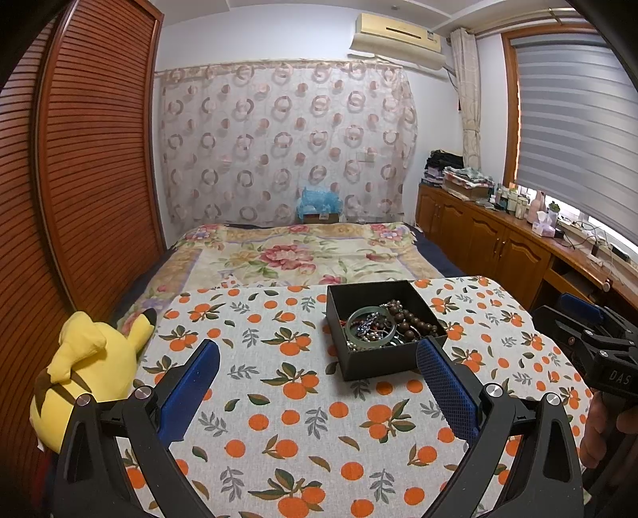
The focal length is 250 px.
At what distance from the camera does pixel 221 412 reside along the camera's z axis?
0.22m

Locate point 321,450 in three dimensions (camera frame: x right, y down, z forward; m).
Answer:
(0.003, 0.176, 0.195)

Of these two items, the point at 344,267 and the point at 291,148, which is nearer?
the point at 344,267

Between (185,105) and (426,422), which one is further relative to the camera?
(185,105)

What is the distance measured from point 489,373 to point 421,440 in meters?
0.15

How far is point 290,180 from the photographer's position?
2.02 meters

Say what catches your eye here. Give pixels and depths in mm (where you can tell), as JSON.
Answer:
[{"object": "orange-print tablecloth", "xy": [299, 418], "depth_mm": 227}, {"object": "floral blanket", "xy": [295, 255], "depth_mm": 1196}, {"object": "wooden wardrobe", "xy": [80, 159]}, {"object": "yellow plush toy", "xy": [88, 371]}, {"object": "green jade bangle", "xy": [351, 325]}, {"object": "black open box", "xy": [361, 369], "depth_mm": 260}]

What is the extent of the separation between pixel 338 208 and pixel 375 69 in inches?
54.14

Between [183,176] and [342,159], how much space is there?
1422 millimetres

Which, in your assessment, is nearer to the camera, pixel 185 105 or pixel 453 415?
pixel 453 415

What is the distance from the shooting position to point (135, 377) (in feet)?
0.78

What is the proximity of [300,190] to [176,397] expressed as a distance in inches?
84.78

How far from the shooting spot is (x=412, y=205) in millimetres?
2260

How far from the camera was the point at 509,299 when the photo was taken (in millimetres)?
411

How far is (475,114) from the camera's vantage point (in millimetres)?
1510

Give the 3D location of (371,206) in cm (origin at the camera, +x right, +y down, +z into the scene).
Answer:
(49.1, -60.2, 218.3)

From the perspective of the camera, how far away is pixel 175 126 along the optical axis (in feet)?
5.18

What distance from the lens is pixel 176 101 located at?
1.47m
